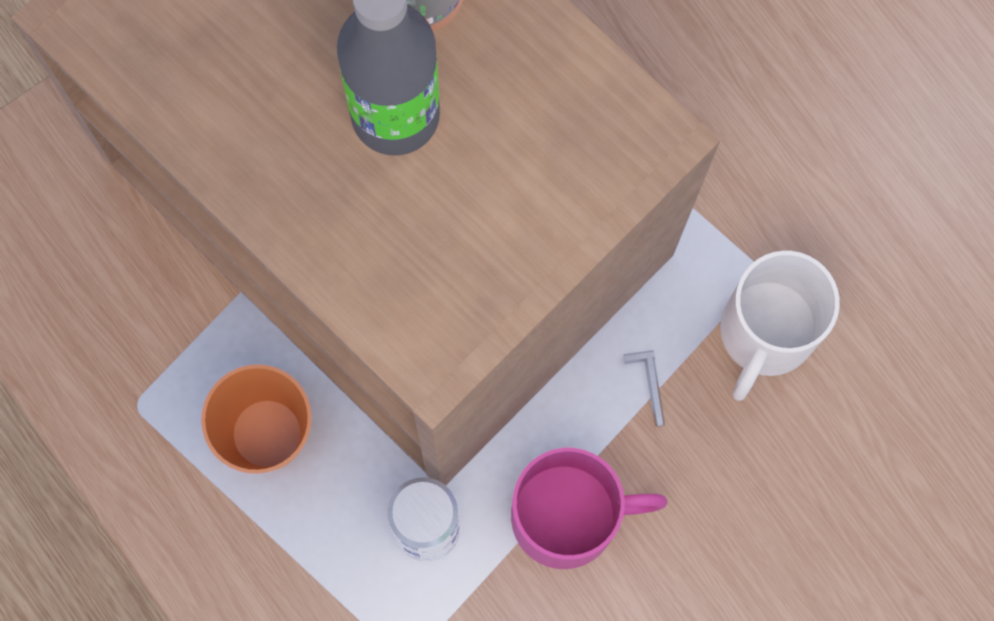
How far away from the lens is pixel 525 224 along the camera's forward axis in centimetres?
141.6

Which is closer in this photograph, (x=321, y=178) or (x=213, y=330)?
(x=321, y=178)

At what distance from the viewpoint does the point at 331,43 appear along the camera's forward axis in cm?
143.9

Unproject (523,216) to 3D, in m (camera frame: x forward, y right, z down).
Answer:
(1.417, 0.017, -0.062)

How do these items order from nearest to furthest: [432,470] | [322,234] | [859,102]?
[322,234]
[432,470]
[859,102]

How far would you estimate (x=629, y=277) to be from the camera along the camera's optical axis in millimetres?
1631

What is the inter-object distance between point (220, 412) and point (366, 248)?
333 mm

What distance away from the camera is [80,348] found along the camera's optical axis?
175.5cm

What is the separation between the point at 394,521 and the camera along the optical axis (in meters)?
1.59

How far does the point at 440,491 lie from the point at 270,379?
7.10 inches

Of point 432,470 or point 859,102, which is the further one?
point 859,102

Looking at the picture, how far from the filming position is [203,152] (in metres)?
1.42

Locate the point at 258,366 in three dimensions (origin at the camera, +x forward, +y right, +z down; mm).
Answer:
(1663, -185, 43)

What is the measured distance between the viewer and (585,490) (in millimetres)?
1731

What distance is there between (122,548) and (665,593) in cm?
43.9

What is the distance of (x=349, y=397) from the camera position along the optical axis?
1732 millimetres

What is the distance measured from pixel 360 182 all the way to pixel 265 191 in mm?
63
